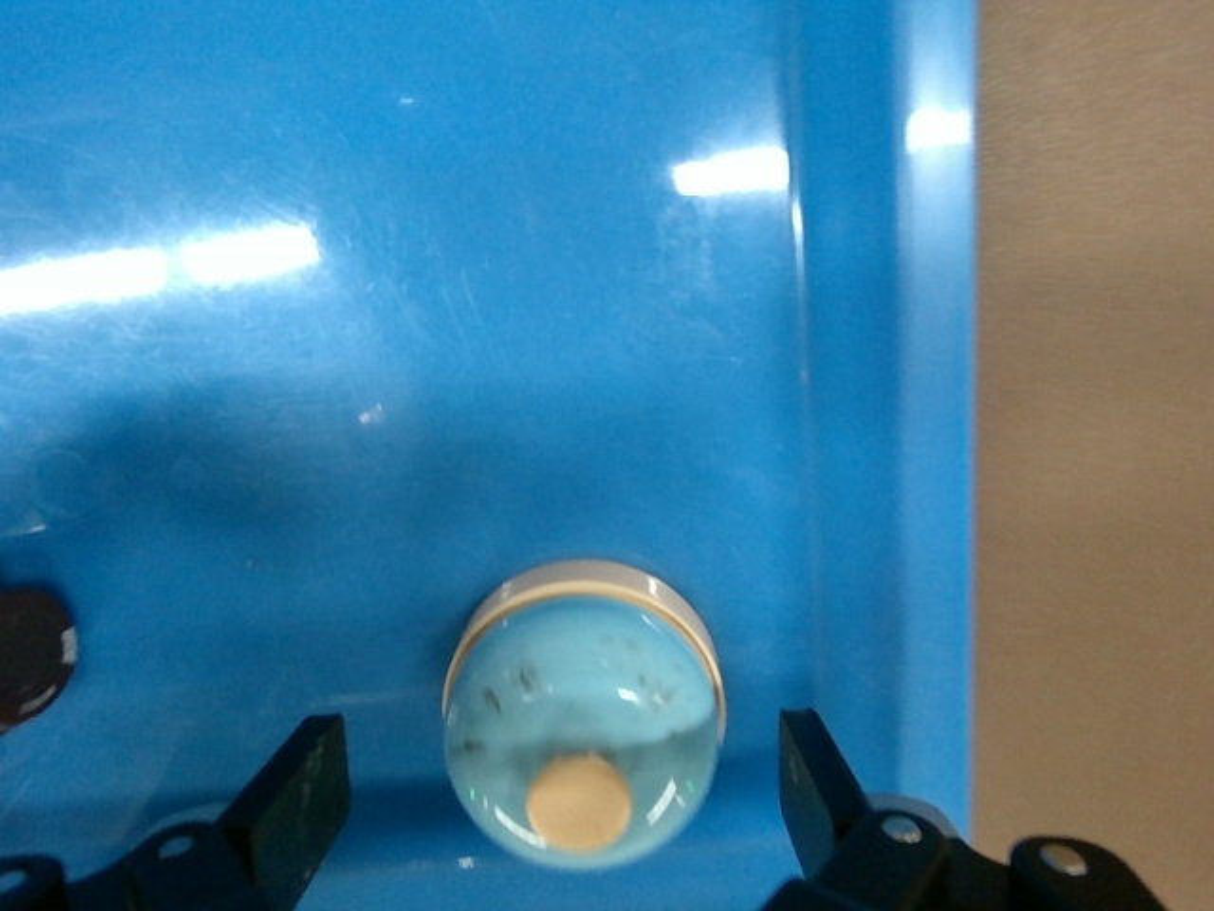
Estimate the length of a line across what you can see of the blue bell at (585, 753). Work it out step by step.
Physical size ≈ 6.2 cm
Edge pixels: (585, 560), (585, 870)
Size in pixels = 870 − 560 = 310 px
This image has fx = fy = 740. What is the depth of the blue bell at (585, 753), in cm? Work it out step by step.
Distance = focal length × physical size ÷ size in pixels = 740 × 6.2 ÷ 310 = 14.8 cm
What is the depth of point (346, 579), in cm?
17.1
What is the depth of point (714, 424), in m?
0.163
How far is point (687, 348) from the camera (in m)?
0.160
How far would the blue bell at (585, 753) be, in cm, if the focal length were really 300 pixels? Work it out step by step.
Distance = focal length × physical size ÷ size in pixels = 300 × 6.2 ÷ 310 = 6.0 cm
